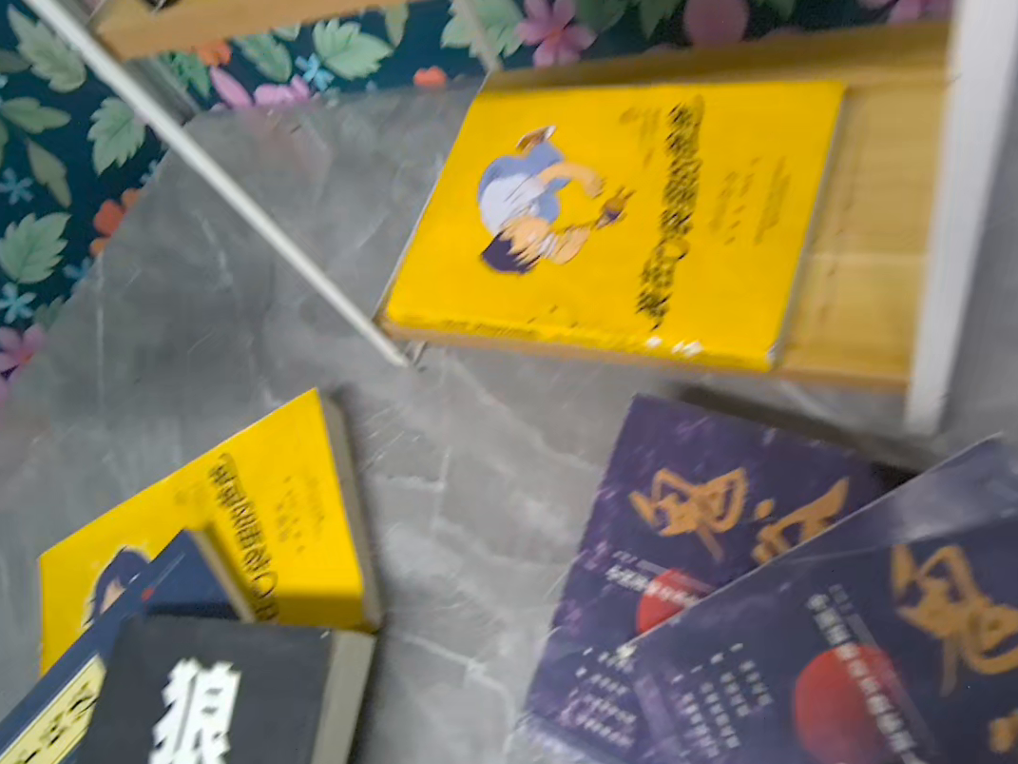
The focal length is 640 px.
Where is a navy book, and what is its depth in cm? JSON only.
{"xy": [719, 489], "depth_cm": 26.8}
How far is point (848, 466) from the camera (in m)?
0.254
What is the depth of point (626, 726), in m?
0.253
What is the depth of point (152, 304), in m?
0.545
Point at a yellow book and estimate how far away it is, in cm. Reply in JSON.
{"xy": [617, 216], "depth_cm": 31.6}
